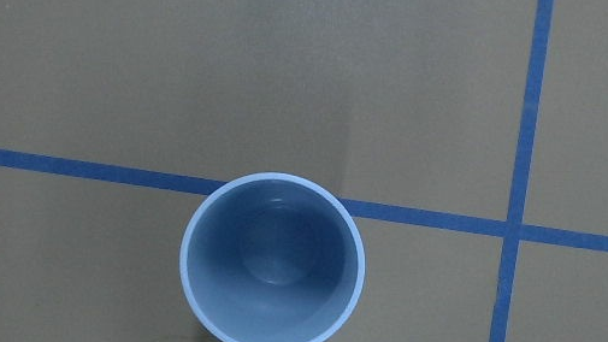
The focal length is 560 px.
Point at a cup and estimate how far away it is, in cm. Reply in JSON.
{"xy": [271, 263], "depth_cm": 34.3}
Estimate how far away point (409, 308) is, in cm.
34.7
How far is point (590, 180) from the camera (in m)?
0.351
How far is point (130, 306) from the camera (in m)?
0.340
